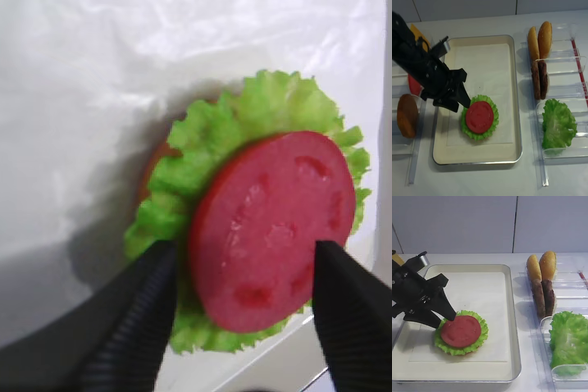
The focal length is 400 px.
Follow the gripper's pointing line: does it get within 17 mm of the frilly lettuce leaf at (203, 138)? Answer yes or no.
no
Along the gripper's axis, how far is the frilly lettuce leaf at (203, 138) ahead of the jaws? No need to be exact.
26 mm
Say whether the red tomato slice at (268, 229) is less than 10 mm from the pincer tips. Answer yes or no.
no
